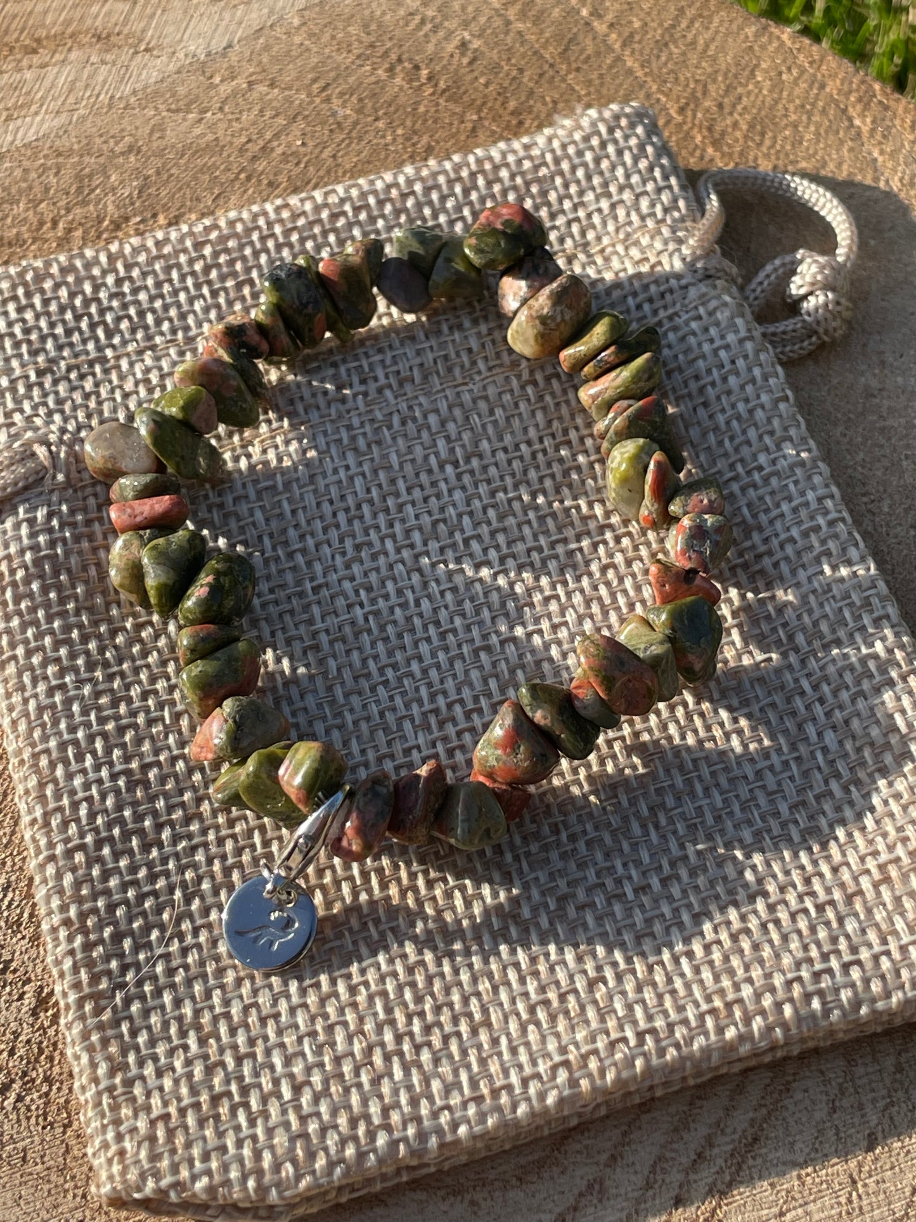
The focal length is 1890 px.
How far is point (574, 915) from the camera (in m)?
0.211
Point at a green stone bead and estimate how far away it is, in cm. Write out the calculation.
Position in the image: (238, 730)
Edge pixels: (191, 747), (283, 715)
Span in the image = sqrt((283 - 191)^2 + (747 - 715)^2) = 97 px
Physical span ≈ 1.1 cm
Depth = focal length * physical span / span in the image = 1890 * 1.1 / 97 = 21.4 cm
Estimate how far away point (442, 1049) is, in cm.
20.5
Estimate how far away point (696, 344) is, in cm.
24.3
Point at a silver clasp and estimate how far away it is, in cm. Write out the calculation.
Position in the image: (302, 848)
Edge pixels: (267, 898), (346, 785)
Span in the image = sqrt((346 - 267)^2 + (898 - 785)^2) = 138 px
Physical span ≈ 1.5 cm
Depth = focal length * physical span / span in the image = 1890 * 1.5 / 138 = 20.5 cm
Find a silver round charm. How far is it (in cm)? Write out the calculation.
Position in the image: (269, 925)
Edge pixels: (222, 914), (314, 937)
Span in the image = sqrt((314 - 222)^2 + (937 - 914)^2) = 95 px
Physical span ≈ 1.0 cm
Depth = focal length * physical span / span in the image = 1890 * 1.0 / 95 = 19.9 cm
